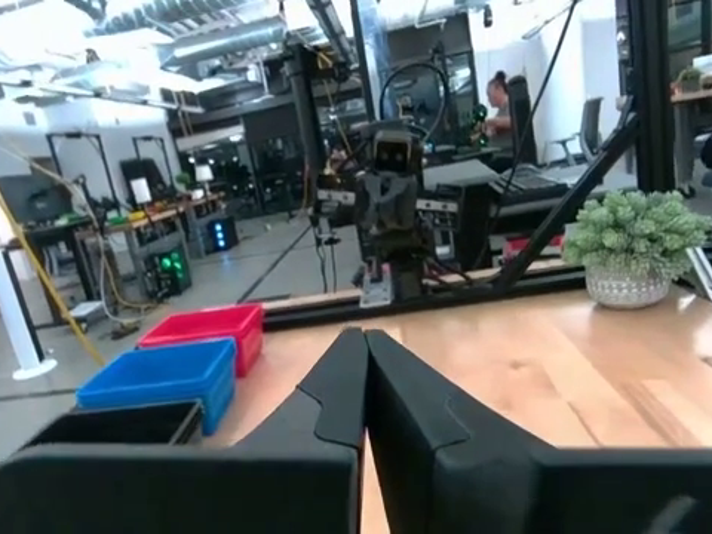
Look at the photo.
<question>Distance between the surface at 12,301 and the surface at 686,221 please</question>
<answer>It comes to 4.03 m.</answer>
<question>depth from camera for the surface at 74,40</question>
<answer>4.18 m, roughly.</answer>
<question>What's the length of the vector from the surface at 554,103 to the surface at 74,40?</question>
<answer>I get 4.59 m.</answer>
